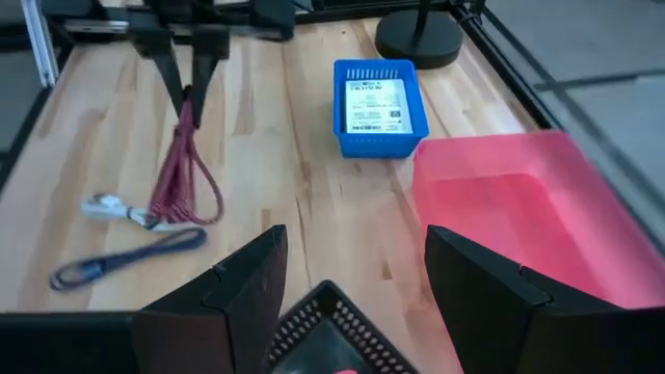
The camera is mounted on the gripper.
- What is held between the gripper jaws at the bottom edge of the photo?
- Nothing, they're empty
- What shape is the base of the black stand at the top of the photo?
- The base is round, like a disc.
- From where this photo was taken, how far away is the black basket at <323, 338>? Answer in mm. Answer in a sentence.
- From the viewpoint of this photo, the black basket at <323, 338> is 318 mm away.
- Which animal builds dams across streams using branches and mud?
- The beaver
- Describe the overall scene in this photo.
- A light wooden table holds blue, pink and black containers, with bundled cables lying on the left. At the top left, another black gripper is holding a dark red bundle of cord. The dark jaws of the camera's own gripper show at the bottom edge.
